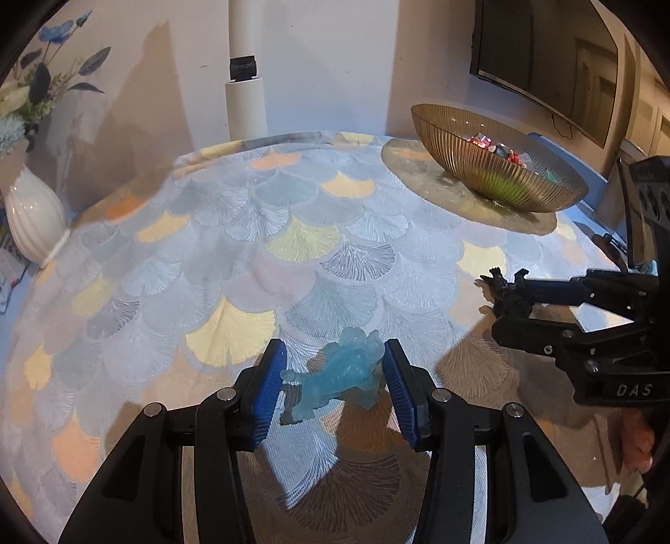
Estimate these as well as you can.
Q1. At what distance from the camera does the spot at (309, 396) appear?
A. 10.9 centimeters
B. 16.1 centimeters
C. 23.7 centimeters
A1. A.

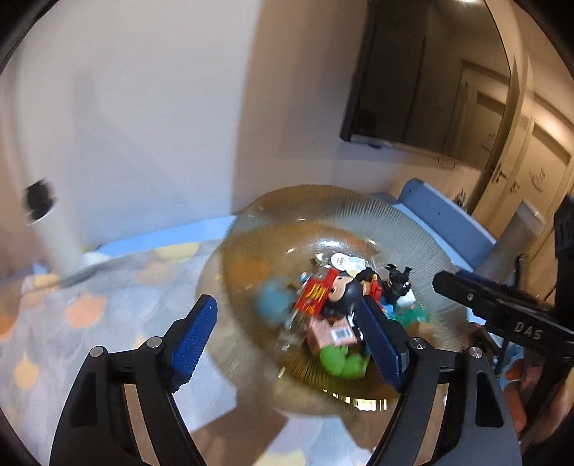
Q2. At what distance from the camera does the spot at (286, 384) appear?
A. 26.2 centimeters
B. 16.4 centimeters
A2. B.

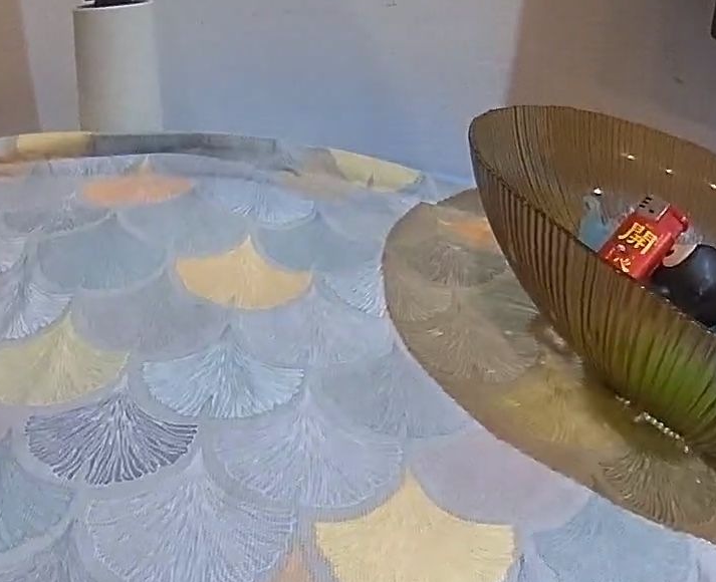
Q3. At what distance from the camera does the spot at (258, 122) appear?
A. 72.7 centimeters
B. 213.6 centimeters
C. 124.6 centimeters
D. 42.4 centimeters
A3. D.

